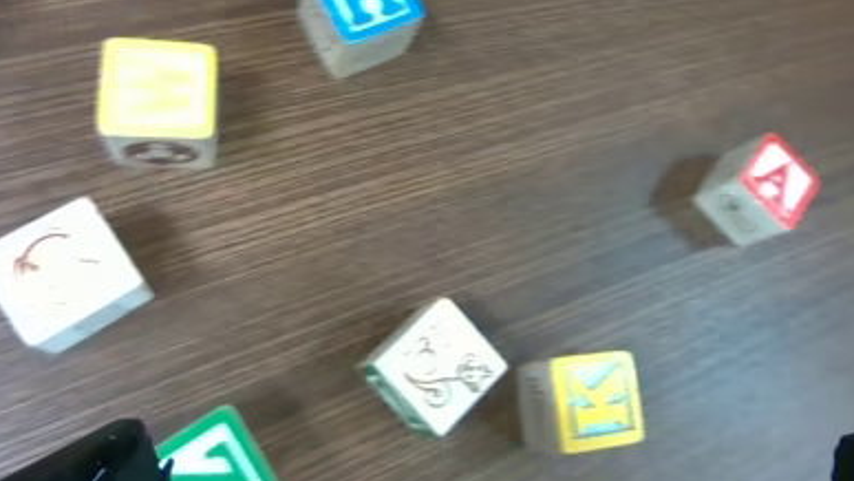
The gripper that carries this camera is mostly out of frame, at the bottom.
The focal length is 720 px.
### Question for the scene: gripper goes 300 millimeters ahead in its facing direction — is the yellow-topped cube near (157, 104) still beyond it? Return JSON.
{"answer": false}

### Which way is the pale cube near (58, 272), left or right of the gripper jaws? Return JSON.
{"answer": "left"}

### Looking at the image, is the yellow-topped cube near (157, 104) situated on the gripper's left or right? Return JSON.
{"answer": "left"}

